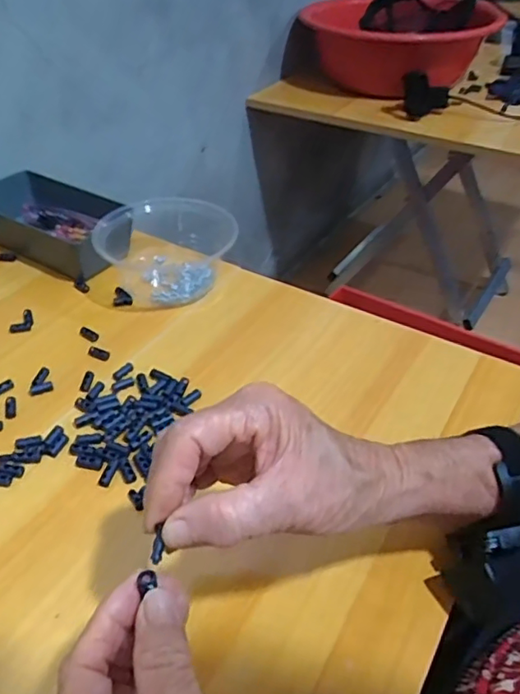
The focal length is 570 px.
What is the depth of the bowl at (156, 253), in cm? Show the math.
Edges: (91, 238), (237, 238)
Physical size: about 15.0 cm
Apparent size = 237 - 91 = 146 px
Distance = focal length * physical size / apparent size = 570 * 15.0 / 146 = 58.6 cm
